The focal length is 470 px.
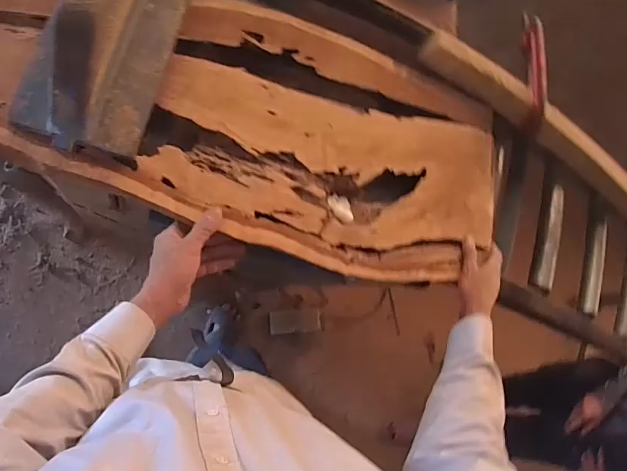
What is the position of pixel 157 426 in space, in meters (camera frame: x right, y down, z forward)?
(-0.124, 0.162, 0.353)

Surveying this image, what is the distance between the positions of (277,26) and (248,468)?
0.620 m

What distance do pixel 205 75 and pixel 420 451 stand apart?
1.847 feet

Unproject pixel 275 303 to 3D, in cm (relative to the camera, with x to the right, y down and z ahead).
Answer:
(-12.7, 22.9, 158.0)

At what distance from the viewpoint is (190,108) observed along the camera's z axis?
606 millimetres

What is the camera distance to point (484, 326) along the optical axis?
631mm

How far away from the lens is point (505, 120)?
2.834 ft

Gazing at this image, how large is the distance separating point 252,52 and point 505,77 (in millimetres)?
465

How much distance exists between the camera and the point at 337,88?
2.310 feet

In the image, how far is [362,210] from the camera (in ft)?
2.323

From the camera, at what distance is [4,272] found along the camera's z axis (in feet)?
4.165

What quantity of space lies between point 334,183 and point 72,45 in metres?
0.404

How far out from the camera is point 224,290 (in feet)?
5.002

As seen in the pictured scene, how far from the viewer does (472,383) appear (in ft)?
1.783

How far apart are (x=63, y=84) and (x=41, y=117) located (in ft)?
0.251

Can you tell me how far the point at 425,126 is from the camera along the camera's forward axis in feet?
2.508

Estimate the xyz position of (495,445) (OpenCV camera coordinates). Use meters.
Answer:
(0.231, 0.233, 0.481)

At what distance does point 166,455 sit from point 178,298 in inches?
10.35
